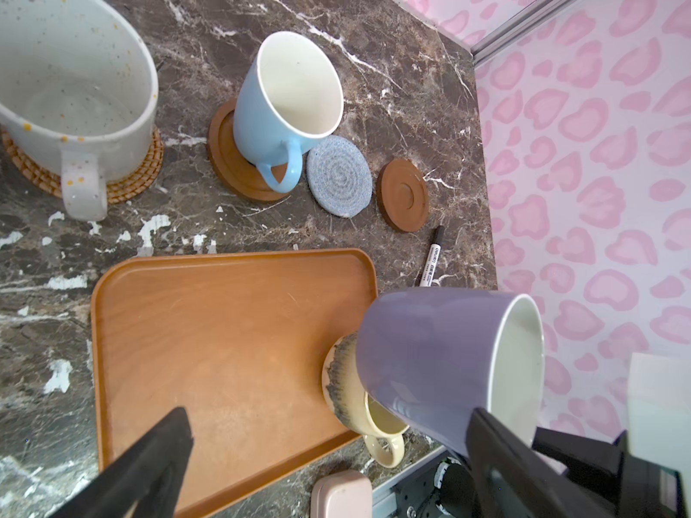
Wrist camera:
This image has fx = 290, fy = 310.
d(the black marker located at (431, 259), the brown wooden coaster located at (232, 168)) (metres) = 0.331
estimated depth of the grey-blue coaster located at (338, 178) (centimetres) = 38.9
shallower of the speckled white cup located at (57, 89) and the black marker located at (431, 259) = speckled white cup
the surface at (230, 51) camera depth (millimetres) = 320
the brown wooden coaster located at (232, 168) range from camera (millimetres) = 299
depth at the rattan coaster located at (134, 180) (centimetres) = 24.7
